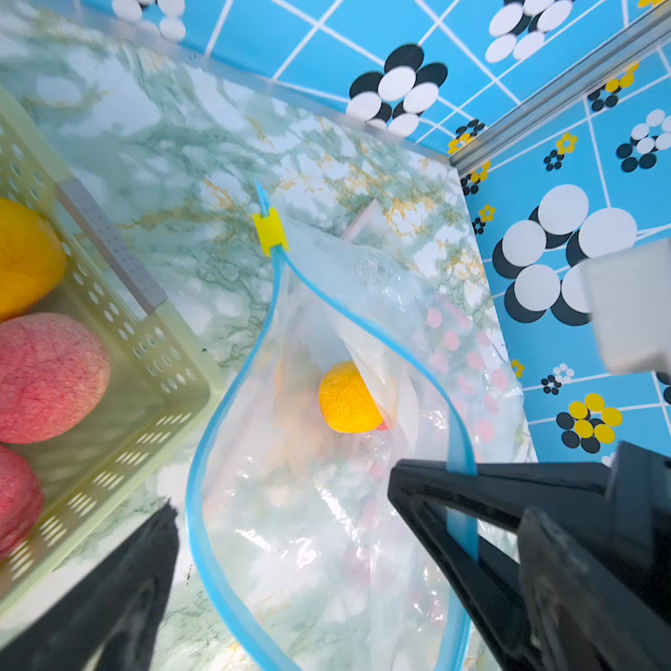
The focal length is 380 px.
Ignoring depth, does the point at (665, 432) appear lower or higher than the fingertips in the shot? Higher.
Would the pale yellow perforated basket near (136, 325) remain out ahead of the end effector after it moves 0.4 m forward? No.
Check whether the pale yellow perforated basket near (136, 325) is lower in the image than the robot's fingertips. No.
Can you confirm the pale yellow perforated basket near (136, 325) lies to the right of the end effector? No.
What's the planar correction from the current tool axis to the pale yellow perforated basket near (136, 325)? 0.130 m left / 0.024 m down.
